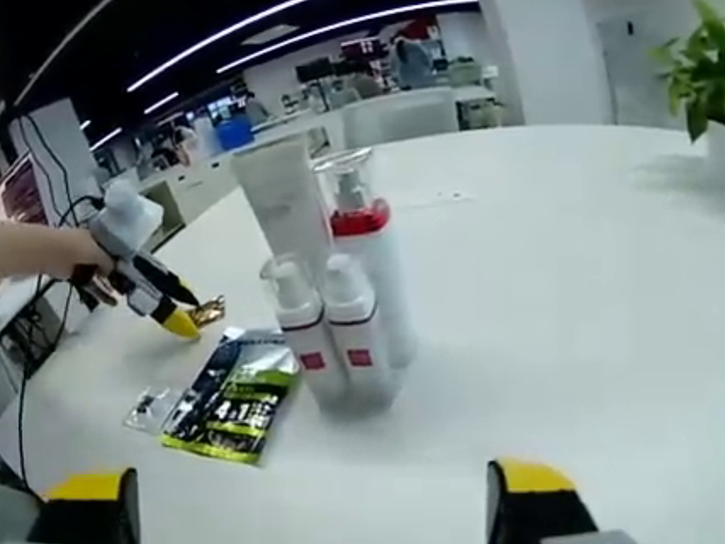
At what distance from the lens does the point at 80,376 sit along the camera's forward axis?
15.21 inches

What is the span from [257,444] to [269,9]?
5.27 metres

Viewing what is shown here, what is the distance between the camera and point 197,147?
2774 millimetres

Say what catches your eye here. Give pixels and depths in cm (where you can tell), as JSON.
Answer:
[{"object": "tabletop", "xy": [618, 328]}, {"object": "red collar", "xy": [360, 221], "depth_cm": 23.3}, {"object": "small dark sachet", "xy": [148, 407], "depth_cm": 30.3}, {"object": "tall white tube", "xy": [286, 201], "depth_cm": 24.3}]

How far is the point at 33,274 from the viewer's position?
267 mm

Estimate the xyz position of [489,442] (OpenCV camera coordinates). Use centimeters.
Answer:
(8.7, 10.8, 20.4)

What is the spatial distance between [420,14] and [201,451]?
19.205 ft

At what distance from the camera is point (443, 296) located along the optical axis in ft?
1.16

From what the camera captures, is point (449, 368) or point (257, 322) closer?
point (449, 368)

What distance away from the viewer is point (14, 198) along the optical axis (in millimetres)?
476

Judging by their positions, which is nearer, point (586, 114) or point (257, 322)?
point (257, 322)

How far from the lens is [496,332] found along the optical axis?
0.29 metres

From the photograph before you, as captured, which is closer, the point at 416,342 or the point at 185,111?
the point at 416,342

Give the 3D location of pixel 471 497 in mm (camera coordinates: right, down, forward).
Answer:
(70, 129, 174)

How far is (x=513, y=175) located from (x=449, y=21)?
5.37m

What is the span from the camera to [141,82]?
3999 millimetres

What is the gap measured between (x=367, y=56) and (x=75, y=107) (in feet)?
13.54

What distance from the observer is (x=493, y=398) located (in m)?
0.23
